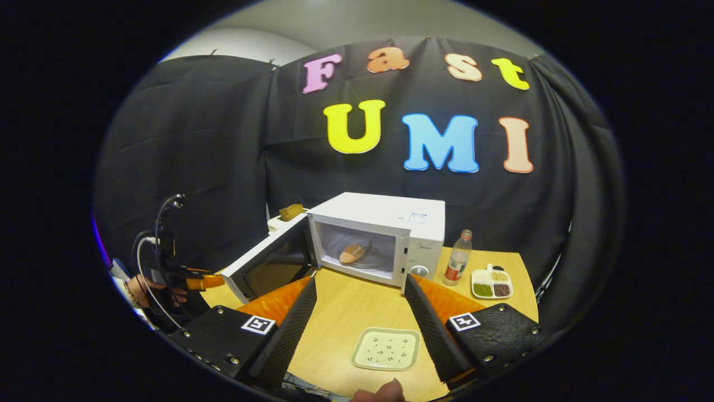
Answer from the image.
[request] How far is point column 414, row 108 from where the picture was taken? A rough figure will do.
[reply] 66 cm
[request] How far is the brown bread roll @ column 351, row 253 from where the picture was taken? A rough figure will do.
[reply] 58 cm
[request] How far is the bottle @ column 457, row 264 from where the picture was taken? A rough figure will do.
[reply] 43 cm
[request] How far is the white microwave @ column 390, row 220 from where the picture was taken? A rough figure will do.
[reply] 45 cm
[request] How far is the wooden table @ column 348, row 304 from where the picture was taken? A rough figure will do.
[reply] 43 cm
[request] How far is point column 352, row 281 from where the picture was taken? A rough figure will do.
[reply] 52 cm
